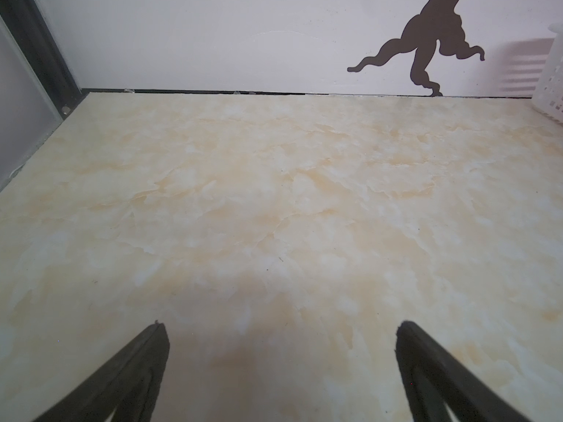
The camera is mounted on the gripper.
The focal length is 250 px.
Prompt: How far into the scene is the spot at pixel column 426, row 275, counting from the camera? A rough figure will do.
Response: 21 centimeters.

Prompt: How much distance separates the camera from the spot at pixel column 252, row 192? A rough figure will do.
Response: 25 centimeters.

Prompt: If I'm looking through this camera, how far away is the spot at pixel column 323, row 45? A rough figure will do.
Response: 40 centimeters.

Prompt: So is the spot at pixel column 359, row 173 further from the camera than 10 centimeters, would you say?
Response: Yes.

